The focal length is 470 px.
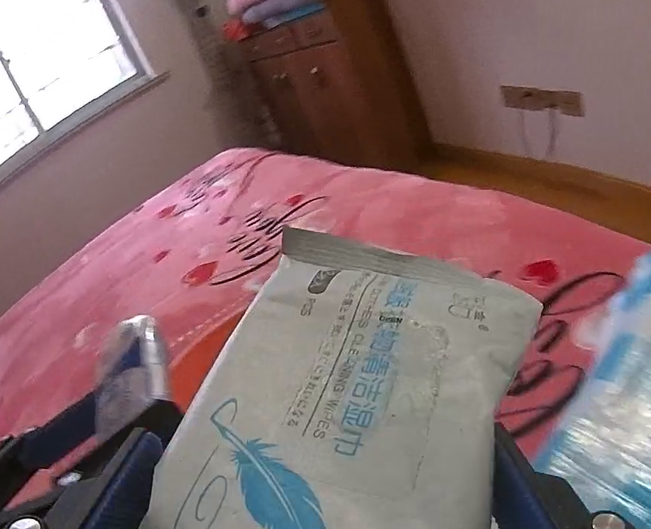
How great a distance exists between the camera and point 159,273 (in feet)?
3.518

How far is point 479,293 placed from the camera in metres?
0.137

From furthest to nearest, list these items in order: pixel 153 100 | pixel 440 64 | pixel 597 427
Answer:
pixel 153 100, pixel 440 64, pixel 597 427

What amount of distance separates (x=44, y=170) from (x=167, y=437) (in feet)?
8.674

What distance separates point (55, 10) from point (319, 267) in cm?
291.3

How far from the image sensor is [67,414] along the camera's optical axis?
188 mm

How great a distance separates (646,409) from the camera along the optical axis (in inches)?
11.05

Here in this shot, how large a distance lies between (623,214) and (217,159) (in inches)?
58.53

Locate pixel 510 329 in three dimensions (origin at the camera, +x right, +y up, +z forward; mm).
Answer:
(53, -18, 125)

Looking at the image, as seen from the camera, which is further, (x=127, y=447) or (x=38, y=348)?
(x=38, y=348)

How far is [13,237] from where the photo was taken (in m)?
2.202

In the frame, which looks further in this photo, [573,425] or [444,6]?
[444,6]

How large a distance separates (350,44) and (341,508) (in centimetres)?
194.4

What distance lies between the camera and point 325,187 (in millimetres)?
1058

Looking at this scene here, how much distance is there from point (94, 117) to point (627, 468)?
274.3 cm

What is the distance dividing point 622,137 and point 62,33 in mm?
2815

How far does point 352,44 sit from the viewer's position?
1777mm

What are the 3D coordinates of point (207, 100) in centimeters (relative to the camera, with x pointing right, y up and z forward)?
(-70.8, 100.1, 264.5)

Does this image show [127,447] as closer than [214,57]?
Yes

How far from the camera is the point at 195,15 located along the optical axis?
7.727 ft

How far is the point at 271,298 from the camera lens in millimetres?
141

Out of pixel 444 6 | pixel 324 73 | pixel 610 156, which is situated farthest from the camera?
pixel 324 73

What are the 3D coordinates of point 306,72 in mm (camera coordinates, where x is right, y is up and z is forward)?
(-89, 912, 2075)
